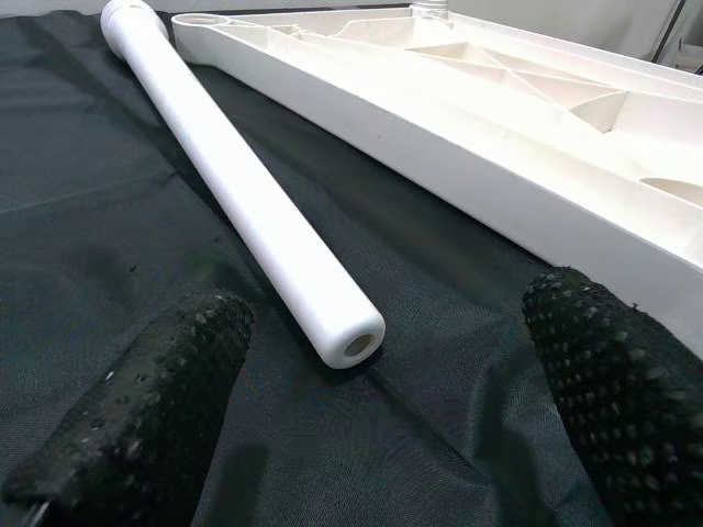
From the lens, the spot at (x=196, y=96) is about 270 mm away.
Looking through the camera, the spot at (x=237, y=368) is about 92 mm away.
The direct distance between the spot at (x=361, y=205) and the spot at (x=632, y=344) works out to 171 mm.
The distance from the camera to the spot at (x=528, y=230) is 210 mm.
